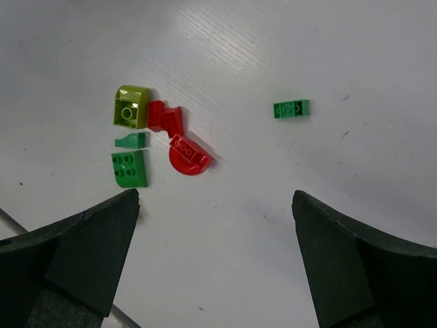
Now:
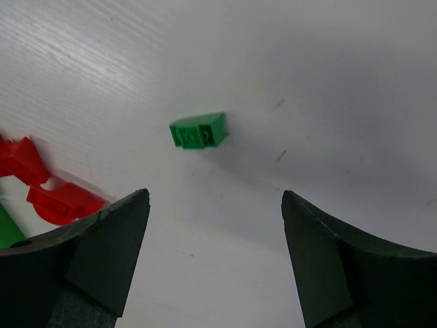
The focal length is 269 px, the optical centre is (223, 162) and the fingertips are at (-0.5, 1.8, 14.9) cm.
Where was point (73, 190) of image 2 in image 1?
[196, 145]
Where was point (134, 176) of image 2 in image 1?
[238, 140]
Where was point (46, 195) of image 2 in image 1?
[183, 141]
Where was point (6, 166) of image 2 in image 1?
[165, 119]
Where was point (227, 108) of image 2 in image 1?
[310, 98]
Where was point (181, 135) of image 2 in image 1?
[280, 109]
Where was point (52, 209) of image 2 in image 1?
[182, 152]
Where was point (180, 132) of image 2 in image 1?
[280, 106]
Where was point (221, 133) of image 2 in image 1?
[306, 111]
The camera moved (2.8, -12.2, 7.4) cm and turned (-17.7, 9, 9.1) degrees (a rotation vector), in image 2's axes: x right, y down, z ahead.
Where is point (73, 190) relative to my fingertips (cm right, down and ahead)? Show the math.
Same point in image 1: (196, 145)
Lens distortion: small
Without the rotation = (196, 145) rotated by (17.7, -9, -9.1) degrees = (139, 64)
Parallax in y = 64 - 190 = -126 px
Pixels from centre = 64 - 162 = -98 px
Depth = (focal length · move down - pixels from centre · move ahead) / parallax = (269 · (-12.2) - (-98) · 7.4) / (-126) = (-3281.8 - (-725.2)) / (-126) = -2556.6 / (-126) = 20.3 cm
Right of the camera ≈ -11.5 cm
Down from the camera ≈ 2.2 cm
From the fingertips = (right, down, depth) - fingertips = (-11.5, 2.2, 20.3) - (-0.5, 1.8, 14.9) = (-11.0, 0.4, 5.4) cm
Between the fingers? no
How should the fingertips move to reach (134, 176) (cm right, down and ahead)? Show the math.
Same point in image 1: (238, 140)
Lens distortion: small
Without the rotation = (238, 140) rotated by (17.7, -9, -9.1) degrees = (184, 52)
Parallax in y = 52 - 176 = -124 px
Pixels from centre = 52 - 162 = -110 px
Depth = (focal length · move down - pixels from centre · move ahead) / parallax = (269 · (-12.2) - (-110) · 7.4) / (-124) = (-3281.8 - (-814)) / (-124) = -2467.8 / (-124) = 19.9 cm
Right of the camera = (x - centre x) · depth / focal length = (134 - 223) · 19.9 / 269 = -6.6 cm
Down from the camera = (y - centre y) · depth / focal length = (176 - 162) · 19.9 / 269 = 1.0 cm
From the fingertips = (right, down, depth) - fingertips = (-6.6, 1.0, 19.9) - (-0.5, 1.8, 14.9) = (-6.1, -0.8, 5.0) cm
Between the fingers? no
